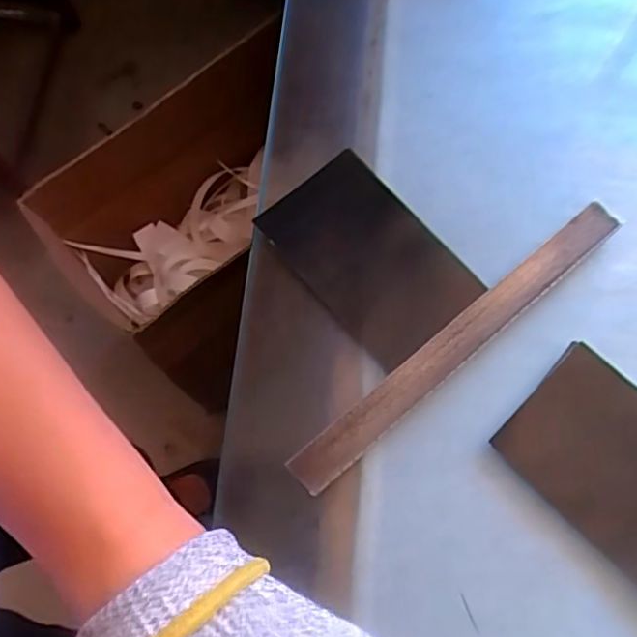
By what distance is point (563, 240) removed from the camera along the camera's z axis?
0.46 metres

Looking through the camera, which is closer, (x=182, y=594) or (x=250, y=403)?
(x=182, y=594)

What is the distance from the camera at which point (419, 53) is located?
54.7 centimetres

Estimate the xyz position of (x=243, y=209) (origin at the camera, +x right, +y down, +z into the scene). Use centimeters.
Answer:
(-13.2, -19.1, 106.1)

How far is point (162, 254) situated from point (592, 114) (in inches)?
28.22

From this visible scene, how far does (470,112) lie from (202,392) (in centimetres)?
59.2

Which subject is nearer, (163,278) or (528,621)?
(528,621)

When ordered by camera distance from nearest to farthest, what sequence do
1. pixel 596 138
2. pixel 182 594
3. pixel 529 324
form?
pixel 182 594 → pixel 529 324 → pixel 596 138

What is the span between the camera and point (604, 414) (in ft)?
1.34

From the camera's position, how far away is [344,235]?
460 mm

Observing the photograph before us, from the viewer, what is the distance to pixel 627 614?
1.232 ft

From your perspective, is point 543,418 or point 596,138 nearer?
point 543,418

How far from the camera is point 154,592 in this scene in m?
0.17

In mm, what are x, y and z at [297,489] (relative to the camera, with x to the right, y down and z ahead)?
(-14, 111, 392)

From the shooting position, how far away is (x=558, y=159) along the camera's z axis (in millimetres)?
494

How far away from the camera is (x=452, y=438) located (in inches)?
15.90

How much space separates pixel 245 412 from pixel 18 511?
8.77 inches

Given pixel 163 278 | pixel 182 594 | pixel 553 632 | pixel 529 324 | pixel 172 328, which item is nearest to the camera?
pixel 182 594

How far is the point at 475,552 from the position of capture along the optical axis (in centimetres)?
38.4

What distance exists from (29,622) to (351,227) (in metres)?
0.48

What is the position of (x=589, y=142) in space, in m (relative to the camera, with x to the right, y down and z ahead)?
(0.225, -0.146, 0.505)

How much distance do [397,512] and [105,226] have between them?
2.647 feet

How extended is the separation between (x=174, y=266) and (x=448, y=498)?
0.74m
